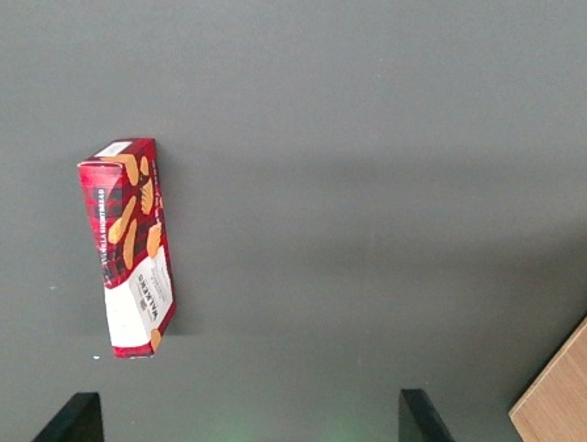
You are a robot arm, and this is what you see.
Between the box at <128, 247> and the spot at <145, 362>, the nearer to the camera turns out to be the box at <128, 247>.
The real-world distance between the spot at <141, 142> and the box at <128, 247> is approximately 11.1 centimeters.
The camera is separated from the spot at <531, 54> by 52.4 centimeters.
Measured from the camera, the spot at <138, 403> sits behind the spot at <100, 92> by 14.6 centimeters.
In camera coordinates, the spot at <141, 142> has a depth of 53.0 centimeters.
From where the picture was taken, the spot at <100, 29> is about 51.2 centimeters away.
